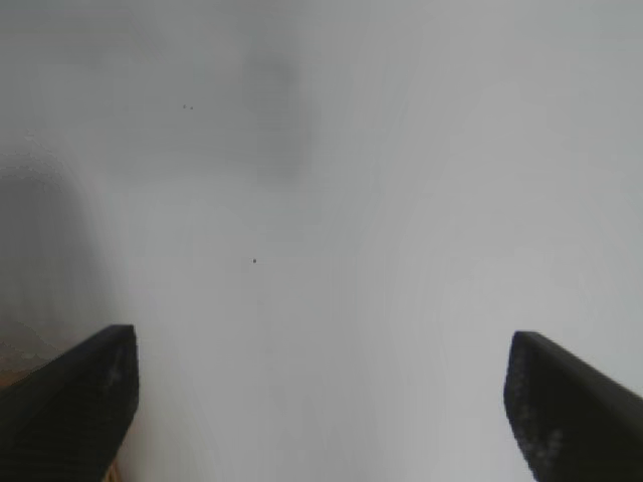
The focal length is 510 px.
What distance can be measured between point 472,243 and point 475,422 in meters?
0.105

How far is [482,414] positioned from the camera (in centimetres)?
30.1

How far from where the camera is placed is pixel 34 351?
11.59 inches

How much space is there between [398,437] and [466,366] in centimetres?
5.8

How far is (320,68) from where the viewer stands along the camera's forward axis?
10.95 inches

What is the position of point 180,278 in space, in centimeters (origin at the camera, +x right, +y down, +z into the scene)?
(-8.1, 2.7, 28.9)

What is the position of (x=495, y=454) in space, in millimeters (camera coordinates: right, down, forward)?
(100, 131, 304)

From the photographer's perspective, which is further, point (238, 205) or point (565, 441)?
point (238, 205)

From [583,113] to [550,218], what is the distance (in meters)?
0.059

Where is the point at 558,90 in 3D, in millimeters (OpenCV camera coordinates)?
(126, -75, 280)

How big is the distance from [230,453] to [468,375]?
0.478 ft

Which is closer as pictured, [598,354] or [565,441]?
[565,441]

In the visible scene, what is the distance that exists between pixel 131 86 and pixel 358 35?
125 millimetres

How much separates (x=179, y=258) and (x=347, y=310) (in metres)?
0.098

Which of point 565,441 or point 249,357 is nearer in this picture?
point 565,441

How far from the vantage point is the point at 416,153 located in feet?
0.926

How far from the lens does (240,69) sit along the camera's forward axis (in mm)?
278

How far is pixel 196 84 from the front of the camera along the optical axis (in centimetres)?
27.9

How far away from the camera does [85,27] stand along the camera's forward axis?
277 mm

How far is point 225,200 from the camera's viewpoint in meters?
0.285

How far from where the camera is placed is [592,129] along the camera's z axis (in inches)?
11.12
